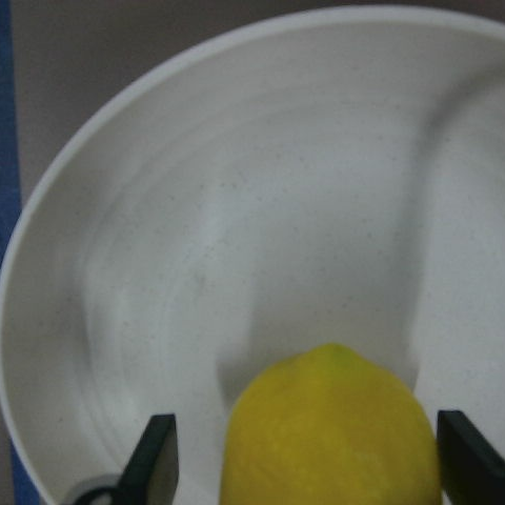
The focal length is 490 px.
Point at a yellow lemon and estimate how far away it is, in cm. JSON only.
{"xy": [327, 428], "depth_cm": 10.8}
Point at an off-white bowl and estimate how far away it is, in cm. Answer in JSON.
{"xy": [372, 179], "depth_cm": 13.5}
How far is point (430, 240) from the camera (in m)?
0.140
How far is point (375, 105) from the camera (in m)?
0.126
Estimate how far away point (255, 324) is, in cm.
15.2
